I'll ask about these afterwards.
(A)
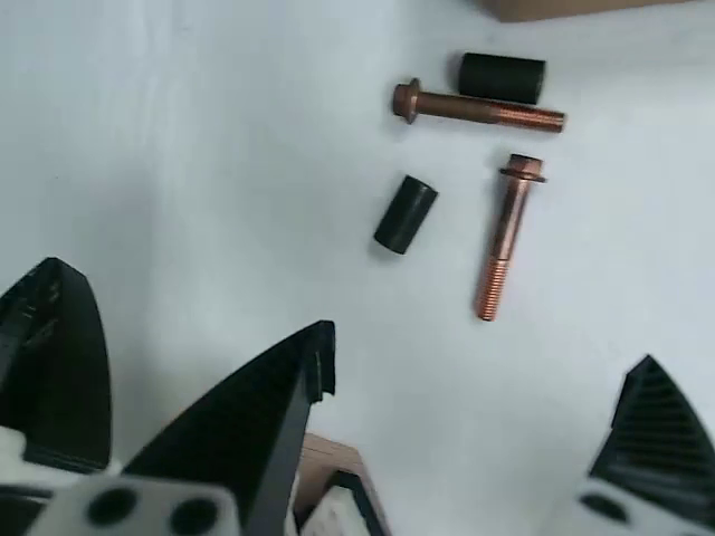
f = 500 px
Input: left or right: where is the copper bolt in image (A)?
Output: Right
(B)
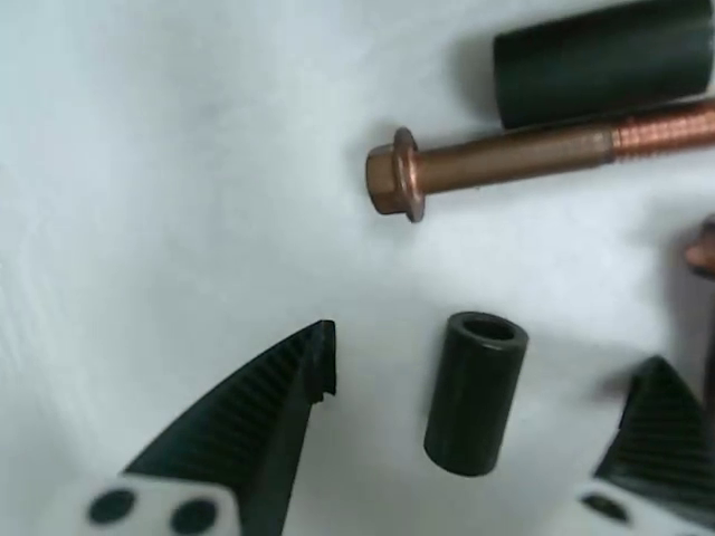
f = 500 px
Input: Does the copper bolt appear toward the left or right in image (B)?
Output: Right
